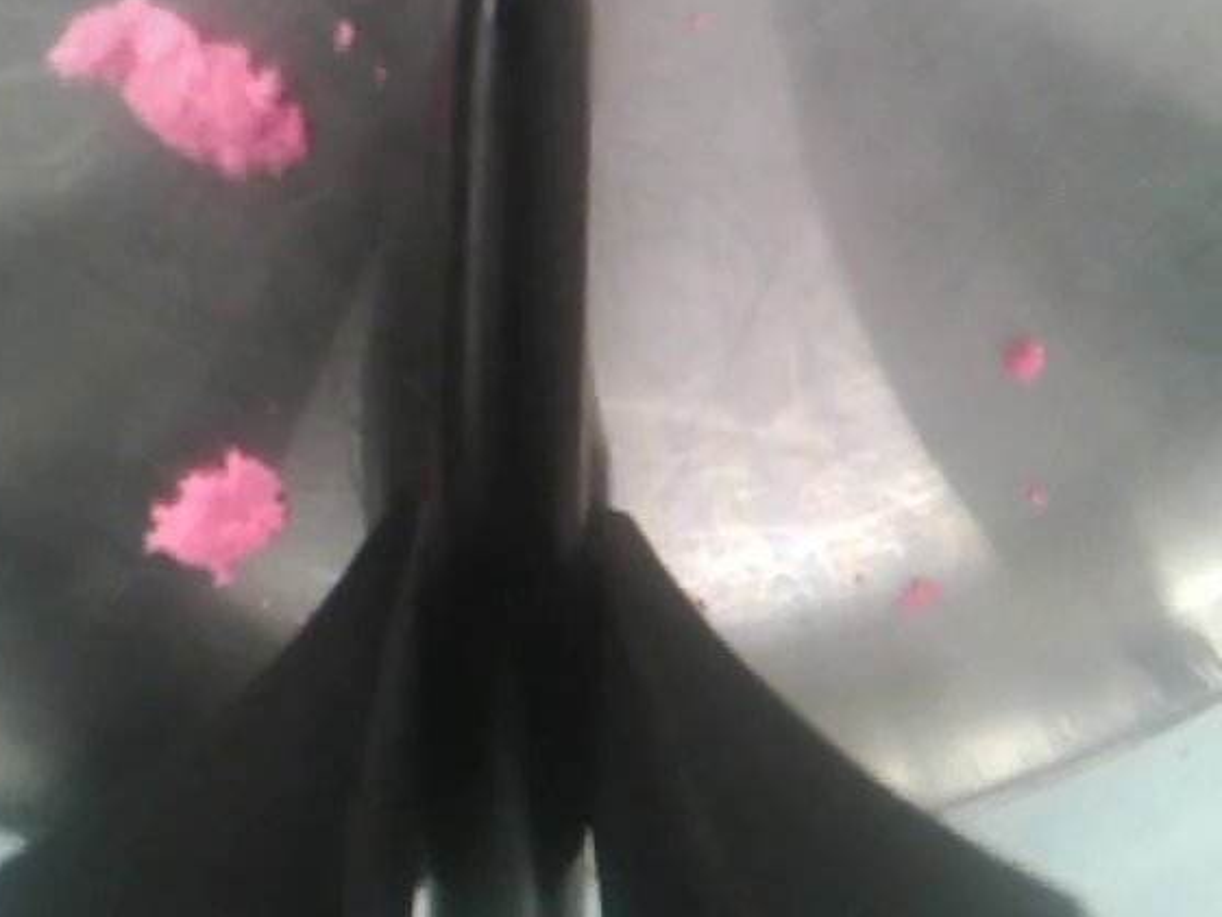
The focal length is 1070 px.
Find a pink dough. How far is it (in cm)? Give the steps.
Pixel: (223, 112)
Edges: (157, 135), (218, 42)
Size in the image = sqrt((218 - 157)^2 + (135 - 42)^2) = 111 px
True size ≈ 1.0 cm
Distance = focal length * true size / size in the image = 1070 * 1.0 / 111 = 9.6 cm
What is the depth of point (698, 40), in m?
0.106
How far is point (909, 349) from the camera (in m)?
0.122
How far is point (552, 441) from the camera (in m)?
0.111
